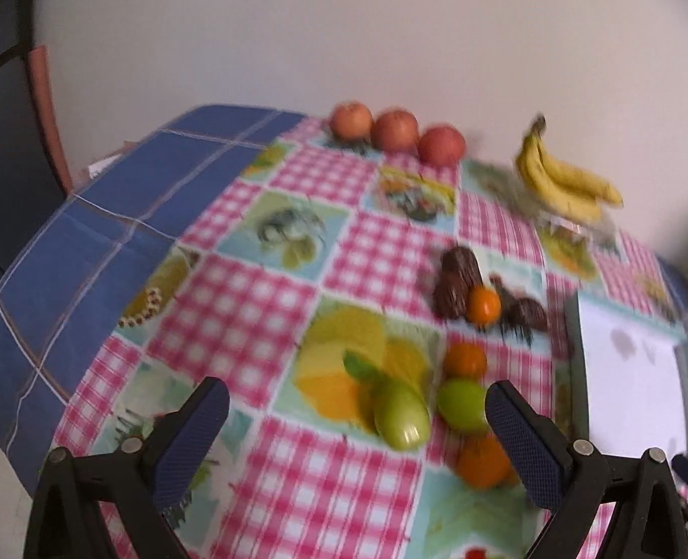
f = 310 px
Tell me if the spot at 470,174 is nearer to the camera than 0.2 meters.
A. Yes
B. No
B
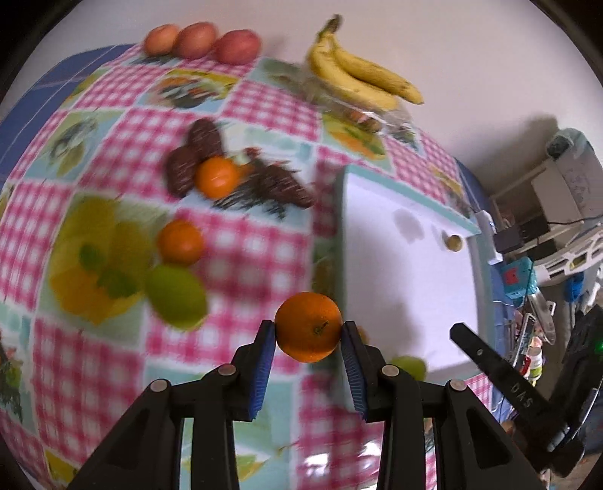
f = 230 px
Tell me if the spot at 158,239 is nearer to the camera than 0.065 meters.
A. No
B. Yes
A
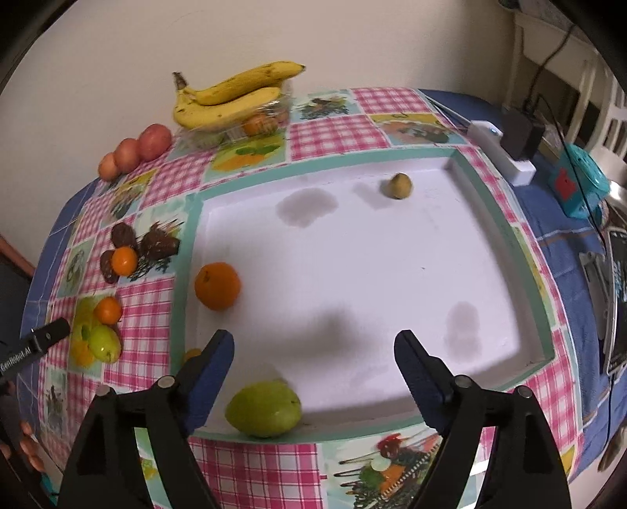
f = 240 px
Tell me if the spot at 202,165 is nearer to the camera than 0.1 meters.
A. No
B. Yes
A
